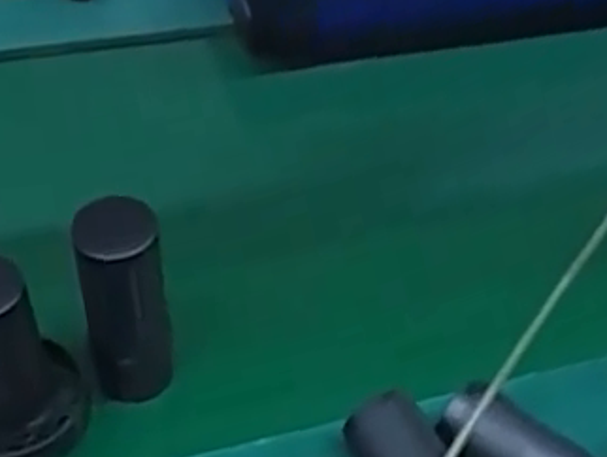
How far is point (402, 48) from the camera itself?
1145 mm

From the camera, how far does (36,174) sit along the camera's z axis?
4.547 ft

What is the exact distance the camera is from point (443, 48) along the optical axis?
1164 mm

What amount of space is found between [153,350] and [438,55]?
0.569 metres

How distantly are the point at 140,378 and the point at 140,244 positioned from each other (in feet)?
0.465

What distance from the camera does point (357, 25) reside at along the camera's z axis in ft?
3.611

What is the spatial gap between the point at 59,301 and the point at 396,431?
0.425 m

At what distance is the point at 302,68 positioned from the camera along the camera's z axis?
1097mm

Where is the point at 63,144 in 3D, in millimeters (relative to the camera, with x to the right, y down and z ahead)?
(-300, -104, 1316)

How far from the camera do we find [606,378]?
0.804m

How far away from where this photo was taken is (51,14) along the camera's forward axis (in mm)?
1139

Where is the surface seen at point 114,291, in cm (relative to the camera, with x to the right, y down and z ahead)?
(-11.9, 4.0, 65.7)

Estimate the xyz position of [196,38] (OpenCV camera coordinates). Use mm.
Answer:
(-109, -194, 1086)

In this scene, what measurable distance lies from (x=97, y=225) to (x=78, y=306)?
1.130 feet

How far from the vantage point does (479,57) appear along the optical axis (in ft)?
3.902

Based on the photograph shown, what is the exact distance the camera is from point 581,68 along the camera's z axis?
4.015 ft
